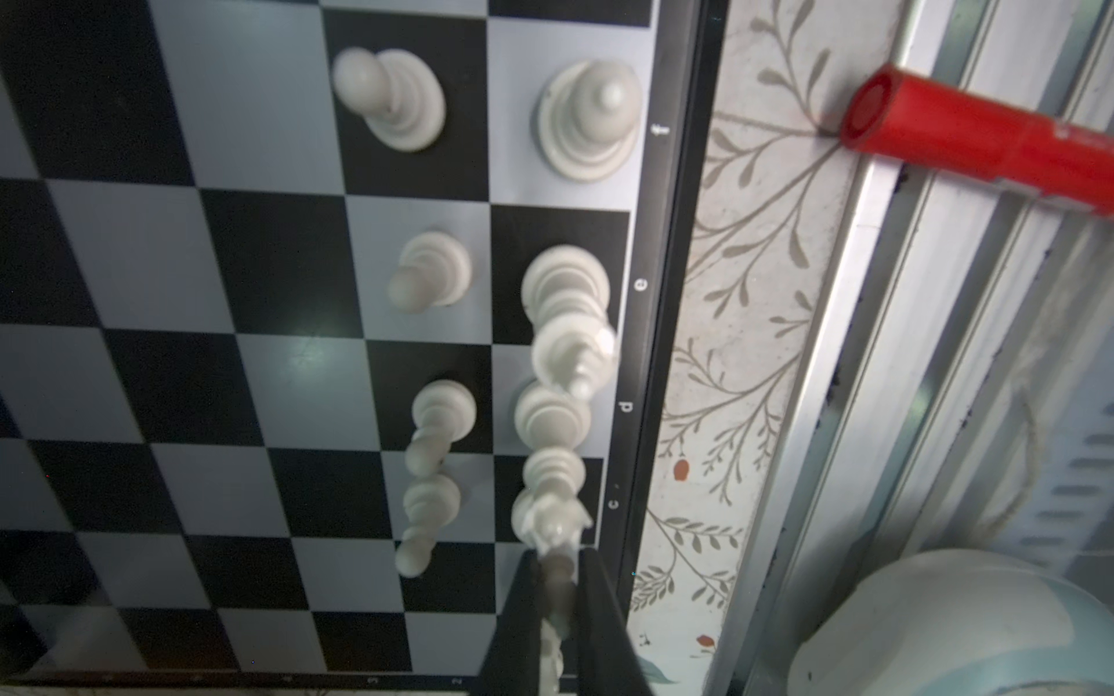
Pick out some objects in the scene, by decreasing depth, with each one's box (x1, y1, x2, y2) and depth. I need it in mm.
- metal rail frame: [864, 3, 1114, 569]; 151 mm
- white chess piece: [395, 474, 461, 578]; 108 mm
- white chess piece: [405, 380, 477, 476]; 96 mm
- chessboard: [0, 0, 695, 690]; 95 mm
- white round plastic object: [514, 382, 591, 450]; 93 mm
- metal rail frame: [704, 0, 954, 696]; 92 mm
- white chess piece: [388, 230, 472, 313]; 83 mm
- white round plastic object: [521, 245, 610, 327]; 82 mm
- white chess piece: [331, 47, 446, 151]; 71 mm

